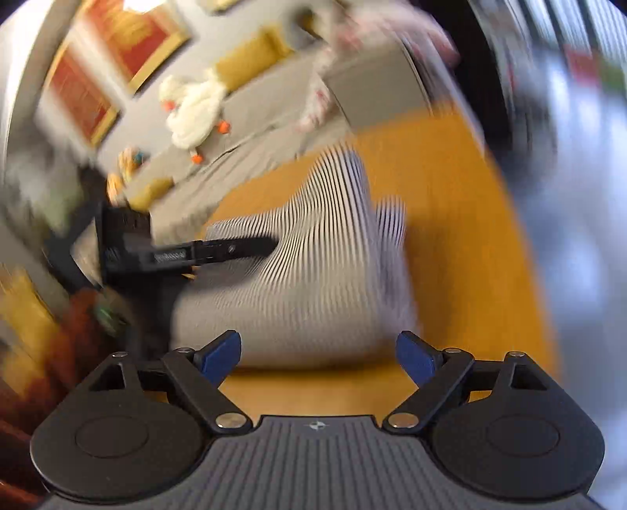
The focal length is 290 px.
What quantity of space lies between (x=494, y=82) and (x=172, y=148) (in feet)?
6.028

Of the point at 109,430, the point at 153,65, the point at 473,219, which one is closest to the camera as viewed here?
the point at 109,430

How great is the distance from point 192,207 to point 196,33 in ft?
3.769

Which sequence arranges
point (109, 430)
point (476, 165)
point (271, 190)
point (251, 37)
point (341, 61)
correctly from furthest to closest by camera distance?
1. point (251, 37)
2. point (341, 61)
3. point (271, 190)
4. point (476, 165)
5. point (109, 430)

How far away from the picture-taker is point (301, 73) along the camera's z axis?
115.8 cm

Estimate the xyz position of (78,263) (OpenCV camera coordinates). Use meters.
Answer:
(-1.905, -0.026, 1.758)

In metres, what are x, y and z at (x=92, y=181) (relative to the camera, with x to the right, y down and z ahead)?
(-2.151, -0.816, 2.101)

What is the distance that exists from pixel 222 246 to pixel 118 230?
11.6 cm

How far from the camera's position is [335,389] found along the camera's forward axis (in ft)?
0.644

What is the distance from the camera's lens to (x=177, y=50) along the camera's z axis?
1289 millimetres

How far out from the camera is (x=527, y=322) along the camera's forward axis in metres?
0.153

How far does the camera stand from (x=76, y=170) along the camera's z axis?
2.025 metres

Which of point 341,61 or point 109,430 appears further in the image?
point 341,61

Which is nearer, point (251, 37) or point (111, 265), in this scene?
point (111, 265)

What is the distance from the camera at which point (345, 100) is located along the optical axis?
689 mm

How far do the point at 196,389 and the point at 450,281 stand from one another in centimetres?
19.5

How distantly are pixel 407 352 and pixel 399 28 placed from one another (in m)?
0.887

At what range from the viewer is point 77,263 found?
5.823 ft

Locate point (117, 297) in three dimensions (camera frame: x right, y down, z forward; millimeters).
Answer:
(-194, 30, 235)

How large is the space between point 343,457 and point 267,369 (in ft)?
0.676

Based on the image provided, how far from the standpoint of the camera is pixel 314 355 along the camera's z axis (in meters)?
0.199

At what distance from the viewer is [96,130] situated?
5.884ft
